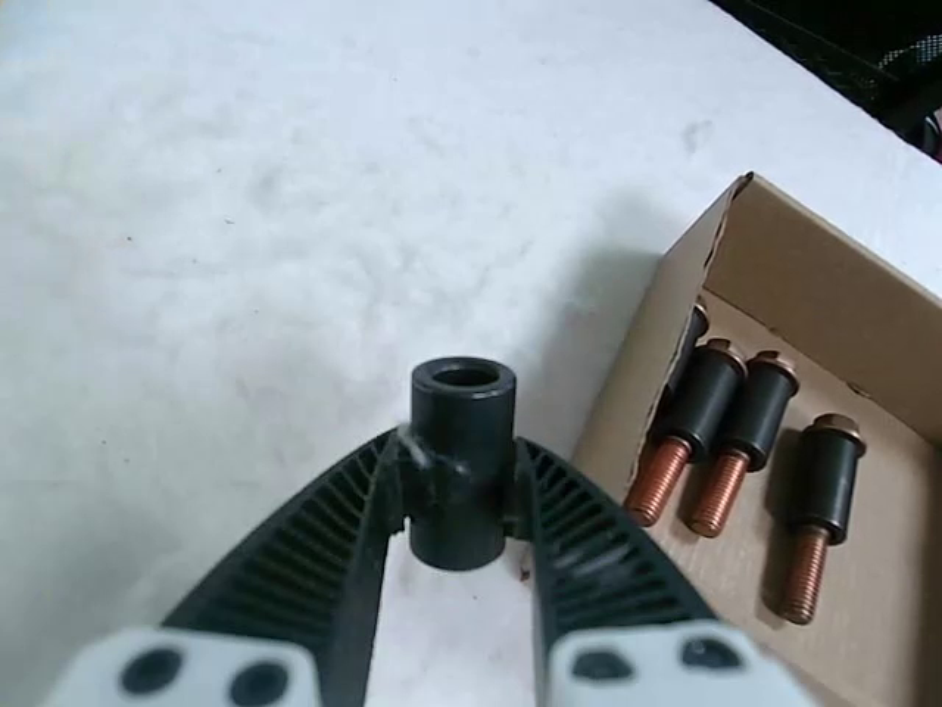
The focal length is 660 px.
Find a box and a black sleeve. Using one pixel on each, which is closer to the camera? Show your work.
Box: at (824, 287), depth ≈ 23.0 cm
Black sleeve: at (461, 427), depth ≈ 12.2 cm
Comparison: 12.2 < 23.0
Closer to the camera: black sleeve
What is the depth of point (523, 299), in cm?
22.4
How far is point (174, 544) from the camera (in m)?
0.155
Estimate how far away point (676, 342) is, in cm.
17.9
